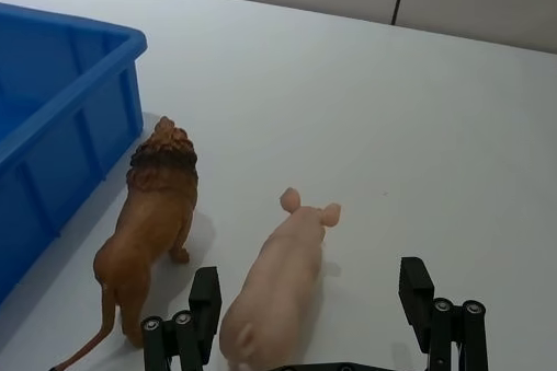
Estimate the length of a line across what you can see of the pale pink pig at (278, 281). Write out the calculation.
True span ≈ 3.1 cm
Opposite edges: (249, 272), (313, 293)
Span in pixels = sqrt((313 - 249)^2 + (293 - 272)^2) = 67 px
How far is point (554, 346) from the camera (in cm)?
21.9
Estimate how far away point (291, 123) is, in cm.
34.4
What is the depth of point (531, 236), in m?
0.28
